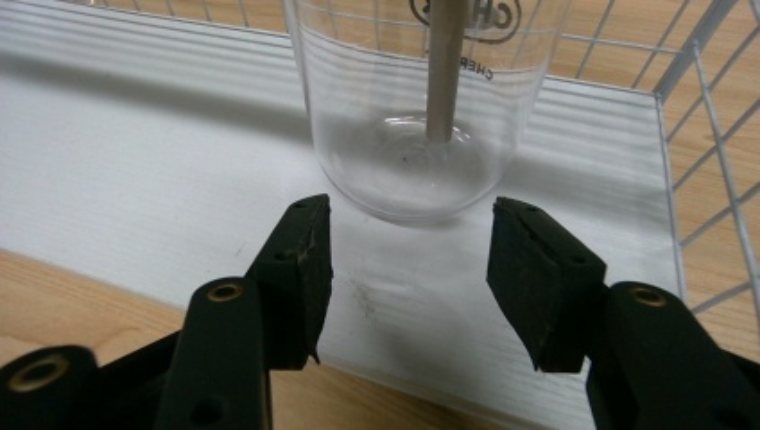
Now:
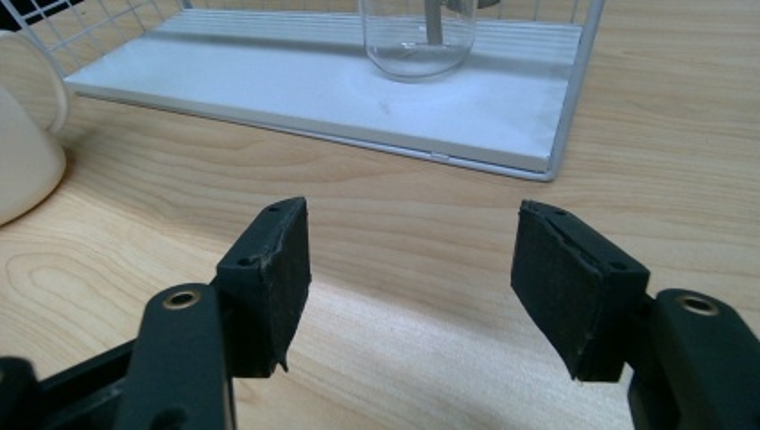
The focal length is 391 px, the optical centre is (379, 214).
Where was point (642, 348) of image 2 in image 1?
on the gripper
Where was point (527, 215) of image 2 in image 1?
on the gripper
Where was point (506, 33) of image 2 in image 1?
[543, 103]
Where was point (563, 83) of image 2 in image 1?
[667, 239]
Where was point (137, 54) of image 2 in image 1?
out of view
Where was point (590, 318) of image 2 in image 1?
on the gripper
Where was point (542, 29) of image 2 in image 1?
[596, 99]
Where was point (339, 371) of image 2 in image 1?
out of view
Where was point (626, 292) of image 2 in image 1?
on the gripper
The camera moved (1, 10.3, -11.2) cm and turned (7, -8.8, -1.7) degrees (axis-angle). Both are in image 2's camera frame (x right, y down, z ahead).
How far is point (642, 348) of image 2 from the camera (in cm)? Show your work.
Match in image 1: it moves with the camera, so can't triangulate
Depth by eye ≈ 6.9 cm
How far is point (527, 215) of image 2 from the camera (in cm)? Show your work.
Match in image 1: it moves with the camera, so can't triangulate
Depth by eye ≈ 9.5 cm
